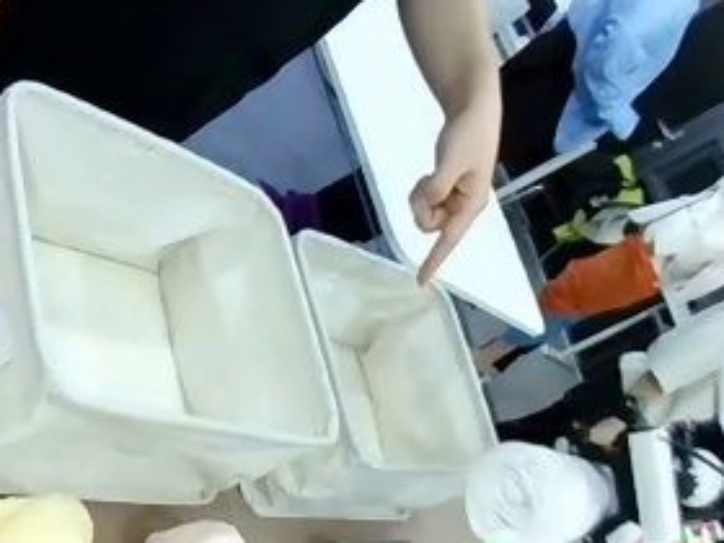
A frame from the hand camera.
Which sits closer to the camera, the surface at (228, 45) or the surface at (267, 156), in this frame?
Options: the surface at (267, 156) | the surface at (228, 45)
the surface at (228, 45)
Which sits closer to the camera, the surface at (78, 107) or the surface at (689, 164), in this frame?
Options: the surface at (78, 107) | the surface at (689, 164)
the surface at (78, 107)
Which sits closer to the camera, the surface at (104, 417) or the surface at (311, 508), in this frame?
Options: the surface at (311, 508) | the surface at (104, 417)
the surface at (104, 417)
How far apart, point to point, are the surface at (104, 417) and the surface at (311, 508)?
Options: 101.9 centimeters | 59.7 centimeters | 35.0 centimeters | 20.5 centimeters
35.0 centimeters
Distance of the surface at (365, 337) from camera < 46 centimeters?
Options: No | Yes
No
